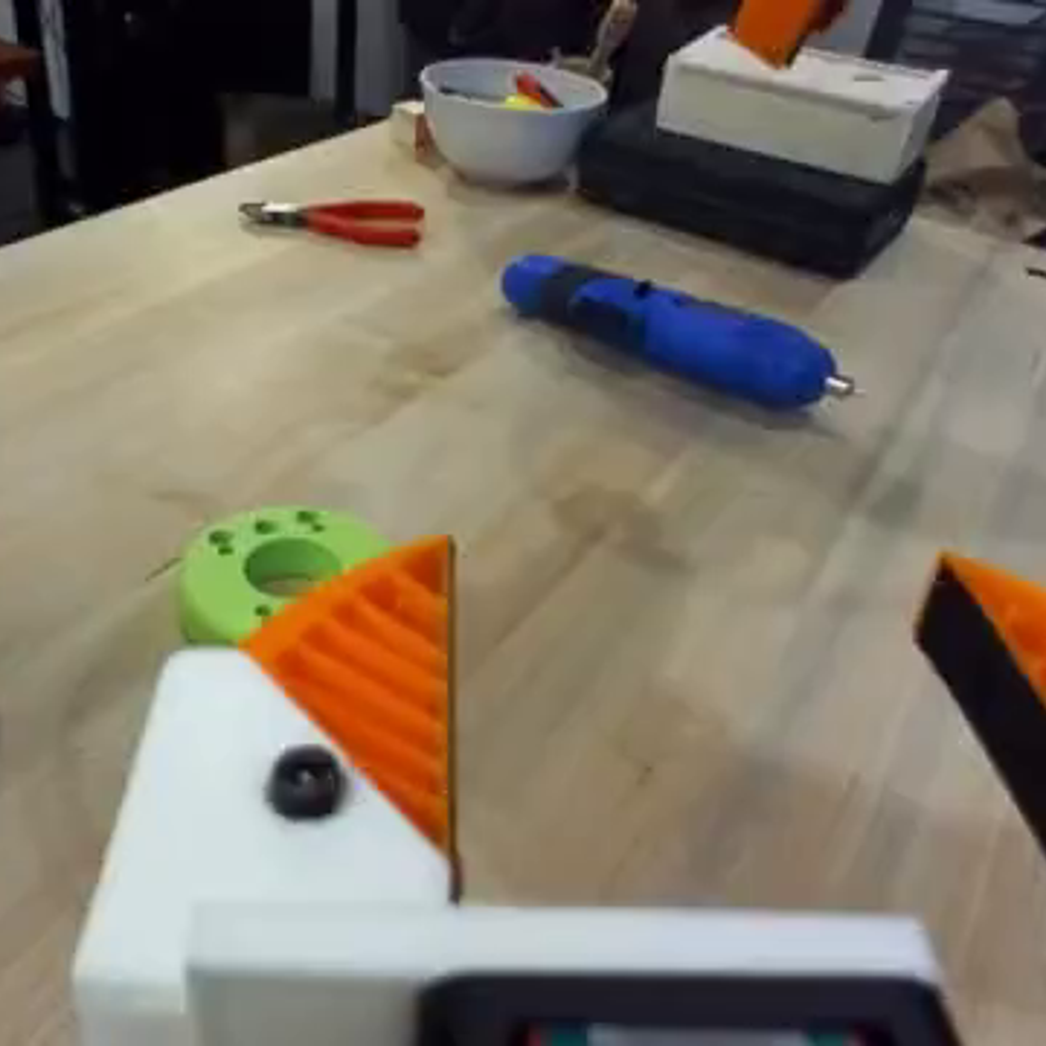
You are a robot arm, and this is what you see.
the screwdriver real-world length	21.7 cm
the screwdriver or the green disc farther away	The screwdriver
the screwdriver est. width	4.4 cm
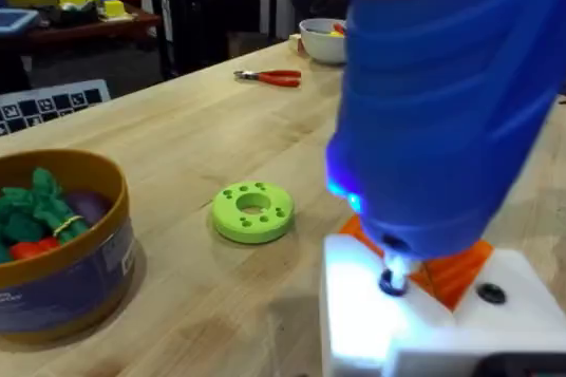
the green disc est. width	8.4 cm
